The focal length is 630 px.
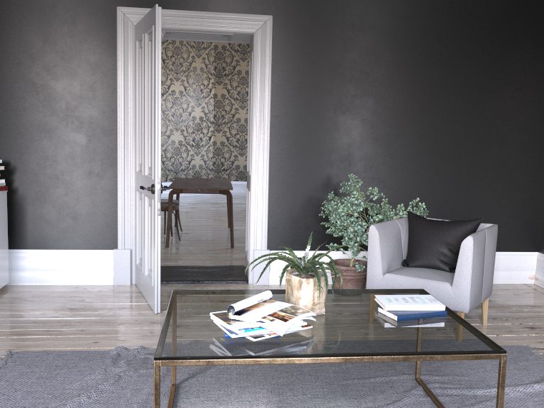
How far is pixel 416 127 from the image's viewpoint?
6135 millimetres

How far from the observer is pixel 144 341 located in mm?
4414

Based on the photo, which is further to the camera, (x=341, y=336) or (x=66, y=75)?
(x=66, y=75)

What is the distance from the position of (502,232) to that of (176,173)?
9285mm

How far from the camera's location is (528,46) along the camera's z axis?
6.14m

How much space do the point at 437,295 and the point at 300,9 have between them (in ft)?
9.93

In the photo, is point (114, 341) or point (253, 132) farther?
point (253, 132)

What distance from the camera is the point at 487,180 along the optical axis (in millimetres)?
6258

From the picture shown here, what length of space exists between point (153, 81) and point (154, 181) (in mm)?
770

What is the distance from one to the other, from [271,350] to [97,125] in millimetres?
3887

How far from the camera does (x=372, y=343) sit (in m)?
2.67

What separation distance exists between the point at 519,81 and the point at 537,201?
1.22 meters

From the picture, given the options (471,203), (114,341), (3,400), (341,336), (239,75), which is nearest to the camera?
(341,336)

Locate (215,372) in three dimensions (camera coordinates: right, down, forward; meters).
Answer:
(-0.34, 1.01, 3.83)

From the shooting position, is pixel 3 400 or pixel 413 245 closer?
pixel 3 400

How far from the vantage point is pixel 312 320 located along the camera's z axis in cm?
301

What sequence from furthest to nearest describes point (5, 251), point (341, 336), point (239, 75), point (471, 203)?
point (239, 75) > point (471, 203) > point (5, 251) > point (341, 336)

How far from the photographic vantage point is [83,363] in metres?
3.96

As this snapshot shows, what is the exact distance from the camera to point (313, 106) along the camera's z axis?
19.8 ft

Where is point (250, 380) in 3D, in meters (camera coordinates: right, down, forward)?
(-0.12, 1.03, 3.71)

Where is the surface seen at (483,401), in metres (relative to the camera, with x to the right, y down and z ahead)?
(1.16, 1.09, 3.42)

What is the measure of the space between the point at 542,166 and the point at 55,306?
188 inches

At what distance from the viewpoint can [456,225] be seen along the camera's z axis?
15.5 feet
